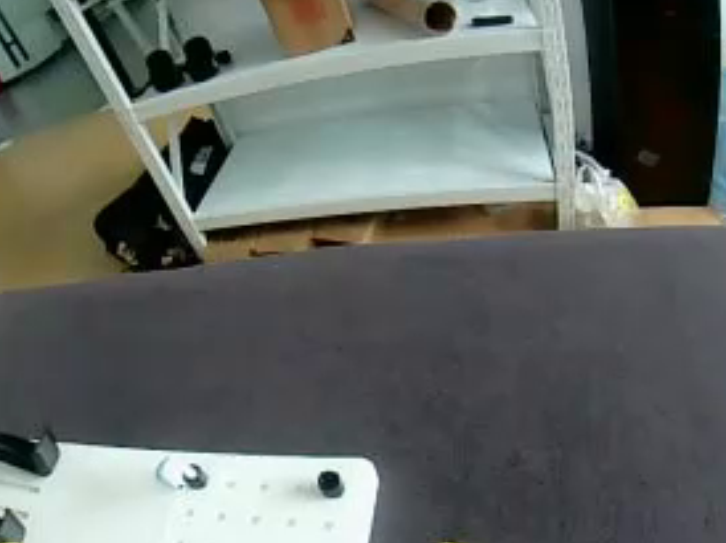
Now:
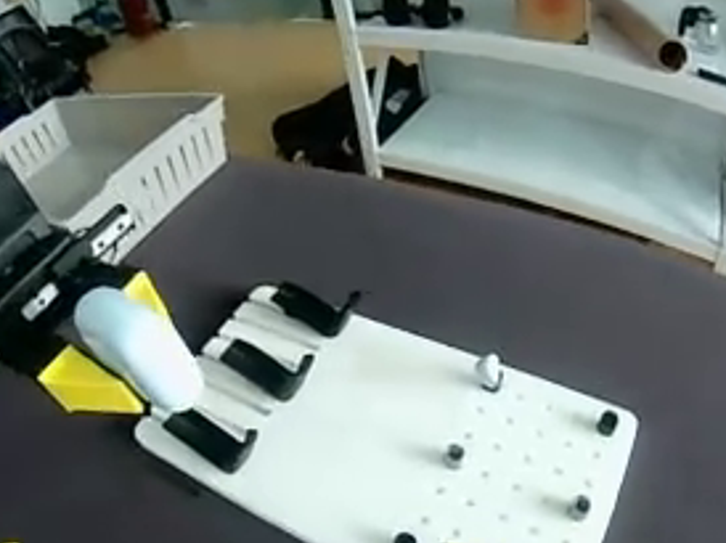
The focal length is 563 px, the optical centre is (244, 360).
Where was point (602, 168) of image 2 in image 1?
[415, 153]
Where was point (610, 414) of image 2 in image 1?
[329, 473]
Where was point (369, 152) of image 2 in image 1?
[185, 222]
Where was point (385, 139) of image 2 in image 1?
[197, 203]
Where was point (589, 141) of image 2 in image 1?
[397, 132]
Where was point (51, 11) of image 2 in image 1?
out of view
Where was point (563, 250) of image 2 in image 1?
[283, 289]
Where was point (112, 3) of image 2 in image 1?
out of view
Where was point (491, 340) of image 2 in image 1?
[204, 424]
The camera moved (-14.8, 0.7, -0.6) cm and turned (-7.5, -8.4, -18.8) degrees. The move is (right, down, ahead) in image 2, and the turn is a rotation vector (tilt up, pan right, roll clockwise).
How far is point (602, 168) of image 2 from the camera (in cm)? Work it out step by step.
Match in image 1: (415, 153)
Lens distortion: too large to triangulate
Depth by eye ~ 134.9 cm
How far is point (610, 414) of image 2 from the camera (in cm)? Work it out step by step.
Match in image 1: (329, 473)
Lens distortion: too large to triangulate
Depth by eye ~ 27.9 cm
